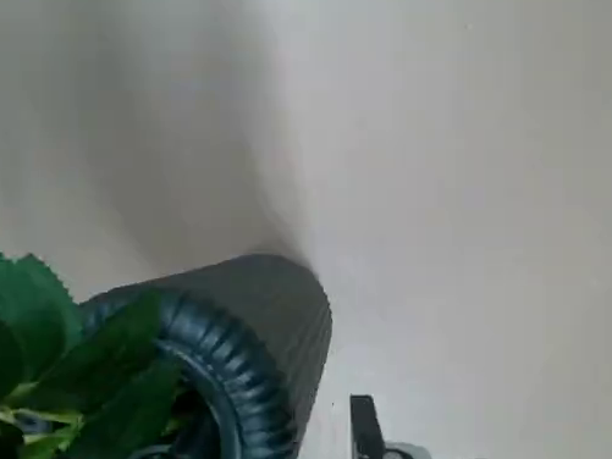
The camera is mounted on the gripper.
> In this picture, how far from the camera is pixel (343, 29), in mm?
347 mm
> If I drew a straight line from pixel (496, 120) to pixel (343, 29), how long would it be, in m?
0.131 m
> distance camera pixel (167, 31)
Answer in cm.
33.8 cm
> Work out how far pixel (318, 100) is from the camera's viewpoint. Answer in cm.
34.5 cm
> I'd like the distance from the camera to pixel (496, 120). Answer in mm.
354 mm
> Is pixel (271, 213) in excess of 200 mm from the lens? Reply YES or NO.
YES
